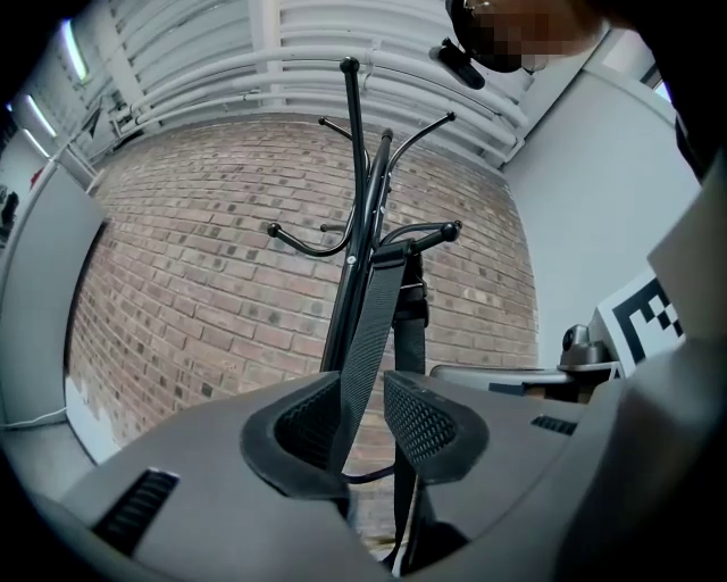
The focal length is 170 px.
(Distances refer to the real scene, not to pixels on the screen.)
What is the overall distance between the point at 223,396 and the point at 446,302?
793mm

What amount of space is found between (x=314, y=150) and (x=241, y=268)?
0.68 meters

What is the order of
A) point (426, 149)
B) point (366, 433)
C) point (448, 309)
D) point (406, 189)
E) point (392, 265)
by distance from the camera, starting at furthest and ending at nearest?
point (426, 149)
point (406, 189)
point (448, 309)
point (366, 433)
point (392, 265)

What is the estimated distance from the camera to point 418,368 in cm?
16.1

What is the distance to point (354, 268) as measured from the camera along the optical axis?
0.21 metres

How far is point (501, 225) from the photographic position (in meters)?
0.76

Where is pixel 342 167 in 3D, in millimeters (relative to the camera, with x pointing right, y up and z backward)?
(-92, 555, -685)

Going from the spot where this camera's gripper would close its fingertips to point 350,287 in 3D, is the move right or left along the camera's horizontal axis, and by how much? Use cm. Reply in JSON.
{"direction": "left", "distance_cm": 2.3}

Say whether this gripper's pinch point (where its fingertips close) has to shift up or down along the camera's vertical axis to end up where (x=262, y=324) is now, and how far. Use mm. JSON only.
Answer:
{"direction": "down", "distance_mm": 52}

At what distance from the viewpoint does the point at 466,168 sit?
34.40 inches

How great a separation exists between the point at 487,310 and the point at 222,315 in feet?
3.12

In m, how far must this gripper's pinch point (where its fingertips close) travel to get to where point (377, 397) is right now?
0.44

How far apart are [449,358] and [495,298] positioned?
34.8 centimetres

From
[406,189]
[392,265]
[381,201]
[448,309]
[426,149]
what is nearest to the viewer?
[392,265]

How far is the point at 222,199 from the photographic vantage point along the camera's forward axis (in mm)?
553

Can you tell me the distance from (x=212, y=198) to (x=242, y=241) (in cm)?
31.9

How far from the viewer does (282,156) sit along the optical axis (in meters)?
0.66

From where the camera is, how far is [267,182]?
1.986 feet

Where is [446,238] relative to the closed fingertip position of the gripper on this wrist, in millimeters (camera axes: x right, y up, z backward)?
(79, 106, -53)

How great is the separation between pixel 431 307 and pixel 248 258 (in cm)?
63.8

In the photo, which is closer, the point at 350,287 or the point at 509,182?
the point at 350,287

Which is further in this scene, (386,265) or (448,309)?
(448,309)

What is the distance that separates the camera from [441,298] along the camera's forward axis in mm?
574

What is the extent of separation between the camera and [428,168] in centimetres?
79.0

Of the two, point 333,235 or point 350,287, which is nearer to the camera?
point 350,287

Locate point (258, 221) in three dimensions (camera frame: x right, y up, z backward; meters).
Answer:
(-0.382, 0.250, -0.549)

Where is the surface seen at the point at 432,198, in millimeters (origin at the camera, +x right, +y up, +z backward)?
(324, 424, -715)
